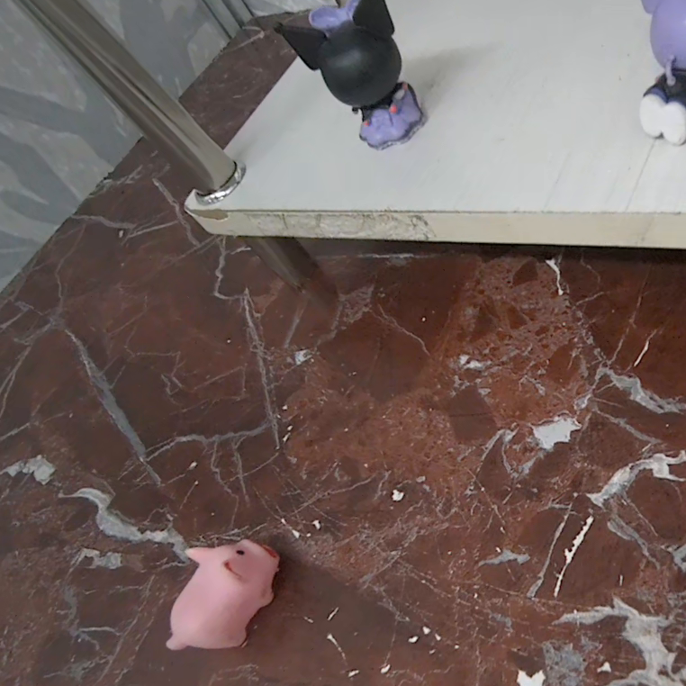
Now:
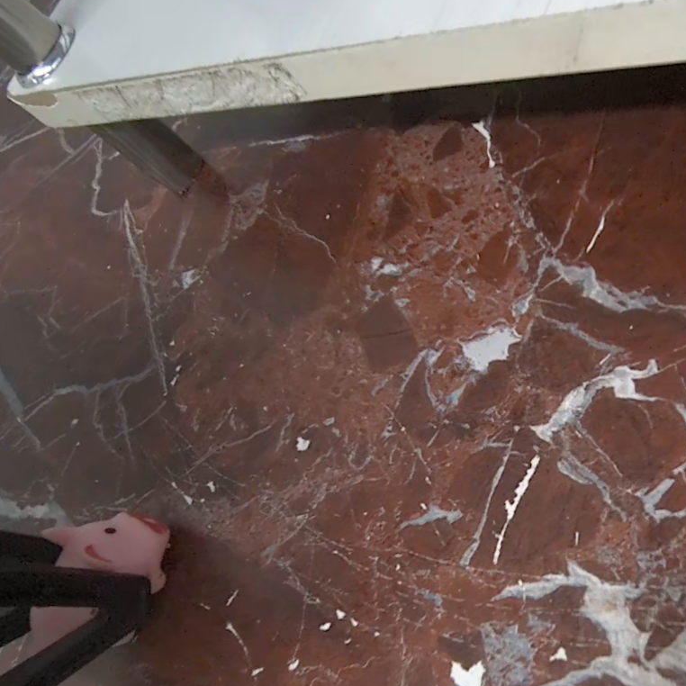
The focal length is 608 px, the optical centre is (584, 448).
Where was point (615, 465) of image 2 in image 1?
[652, 527]
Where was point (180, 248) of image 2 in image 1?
[294, 332]
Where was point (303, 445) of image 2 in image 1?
[398, 496]
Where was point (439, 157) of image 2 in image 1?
[518, 283]
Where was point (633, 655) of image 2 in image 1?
[662, 669]
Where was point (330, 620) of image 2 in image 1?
[417, 635]
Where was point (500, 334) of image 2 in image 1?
[563, 422]
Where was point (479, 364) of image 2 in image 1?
[546, 443]
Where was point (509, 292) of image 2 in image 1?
[572, 390]
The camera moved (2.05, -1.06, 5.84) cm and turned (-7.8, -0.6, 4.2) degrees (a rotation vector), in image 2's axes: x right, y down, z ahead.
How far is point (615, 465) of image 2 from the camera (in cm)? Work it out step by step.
In image 1: (652, 527)
Lens distortion: small
Corrected for the turn = (652, 527) rotated by (7.8, 0.6, -4.2) degrees = (660, 439)
Parallax in x = 660 − 615 = 45 px
Pixels from centre = 660 − 584 = 76 px
Depth = (focal length × move right − pixels from centre × move ahead) ÷ parallax = (608 × 2.05 − 76 × 5.84) ÷ 45 = (1246.4 − 443.84) ÷ 45 = 802.56 ÷ 45 = 17.8 cm
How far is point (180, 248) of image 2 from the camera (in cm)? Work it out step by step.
In image 1: (294, 332)
Lens distortion: small, but non-square pixels can throw off triangulation
Depth ≈ 29.4 cm
